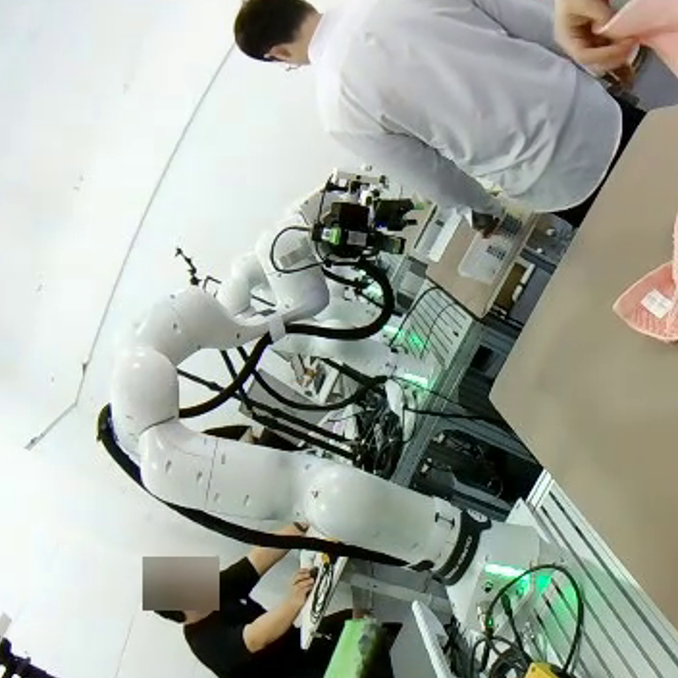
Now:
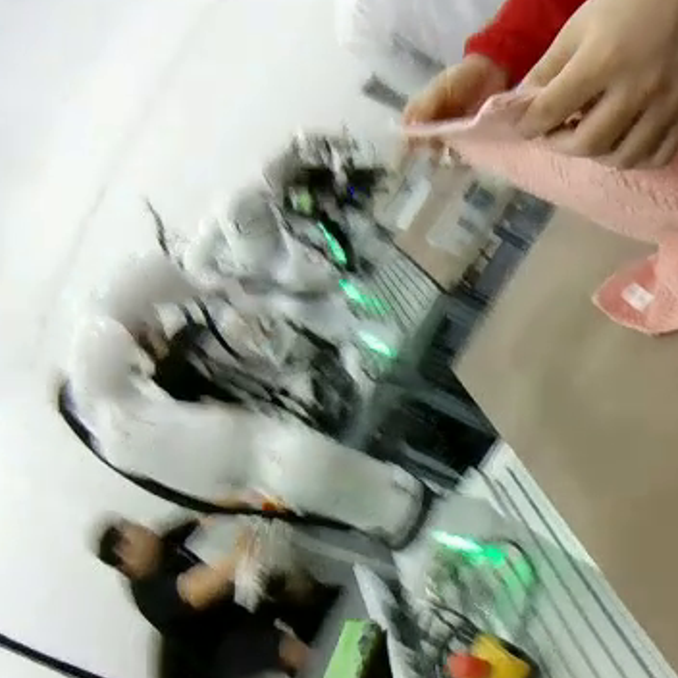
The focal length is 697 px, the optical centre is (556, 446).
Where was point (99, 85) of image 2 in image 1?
[124, 141]
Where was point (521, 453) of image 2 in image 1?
[555, 472]
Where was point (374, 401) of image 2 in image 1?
[415, 433]
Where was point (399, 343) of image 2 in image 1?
[437, 374]
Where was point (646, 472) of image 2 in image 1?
out of view
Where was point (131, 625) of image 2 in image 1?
[195, 673]
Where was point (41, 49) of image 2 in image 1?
[63, 109]
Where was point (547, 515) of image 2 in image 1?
[590, 535]
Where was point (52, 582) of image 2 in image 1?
[109, 631]
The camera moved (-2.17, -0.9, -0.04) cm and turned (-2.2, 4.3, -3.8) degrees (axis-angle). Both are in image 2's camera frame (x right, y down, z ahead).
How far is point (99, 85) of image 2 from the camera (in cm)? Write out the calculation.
Same point in image 1: (124, 141)
Lens distortion: too large to triangulate
Depth by eye ≈ 266.7 cm
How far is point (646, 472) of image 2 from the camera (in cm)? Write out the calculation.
Same point in image 1: out of view, so can't triangulate
Depth by eye ≈ 69.7 cm
